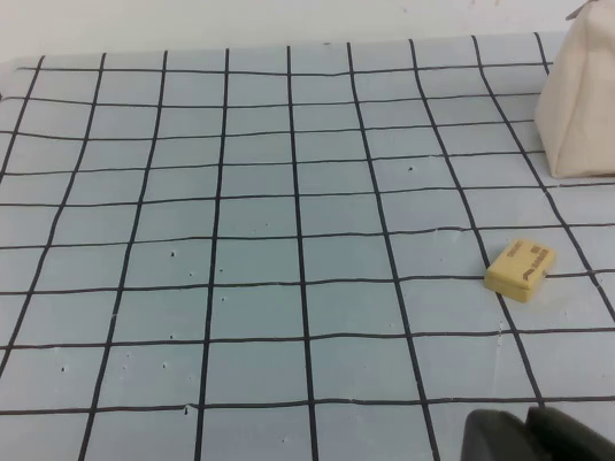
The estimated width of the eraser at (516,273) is 2.4 cm.
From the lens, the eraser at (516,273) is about 35.0 cm away.
